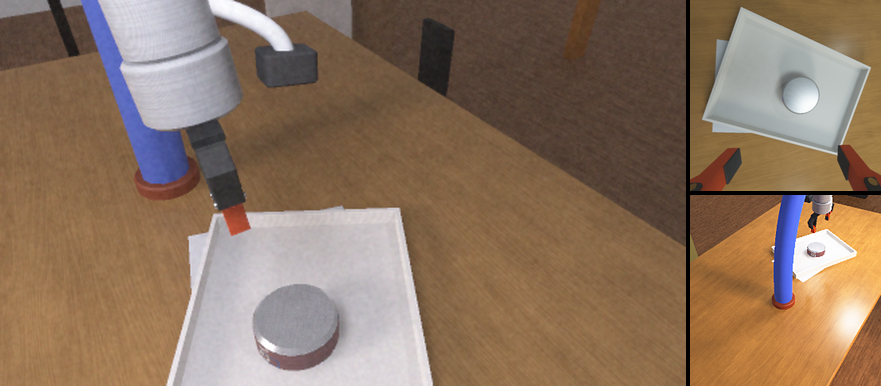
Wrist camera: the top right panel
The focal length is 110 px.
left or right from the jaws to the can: right
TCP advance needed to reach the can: 140 millimetres
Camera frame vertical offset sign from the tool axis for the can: up
